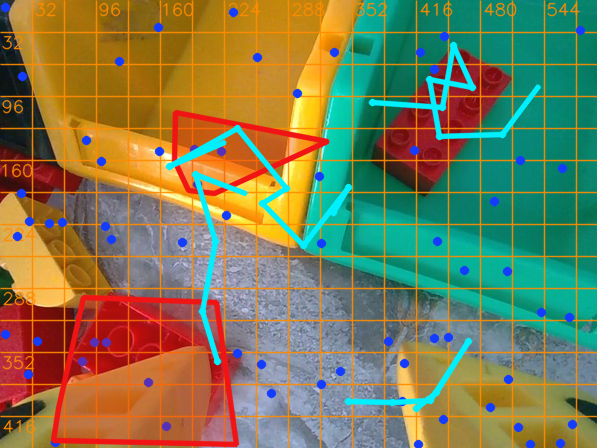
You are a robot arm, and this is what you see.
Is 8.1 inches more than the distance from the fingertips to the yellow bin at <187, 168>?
yes

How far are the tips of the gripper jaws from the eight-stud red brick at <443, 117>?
4.9 inches

